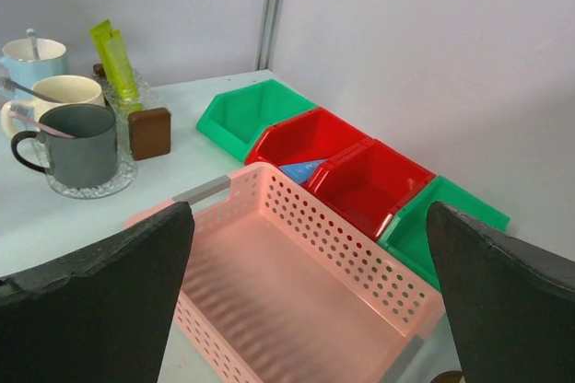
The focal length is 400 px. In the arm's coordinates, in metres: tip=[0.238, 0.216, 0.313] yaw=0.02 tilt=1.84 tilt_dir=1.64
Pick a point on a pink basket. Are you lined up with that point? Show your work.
Pink basket: pixel (304, 308)
Going straight down, the gripper lands: below the image
Offset right in the image: about 0.048 m
Offset up in the image: about 0.173 m
Image right, in the arm's axes = (cos(yaw), sin(yaw)) = (cos(0.02), sin(0.02)) = (1.000, 0.020)
Image up, in the arm's axes = (-sin(yaw), cos(yaw)) = (-0.020, 1.000)
Move = offset right * image right + offset up * image up = 0.048 * (1.000, 0.020) + 0.173 * (-0.020, 1.000) = (0.045, 0.174) m
Target = tip + move = (0.238, 0.216) + (0.045, 0.174) = (0.283, 0.390) m
Distance to move = sqrt(0.045^2 + 0.174^2) = 0.180 m
Lined up (within 0.02 m)? 0.180 >= 0.02, so no
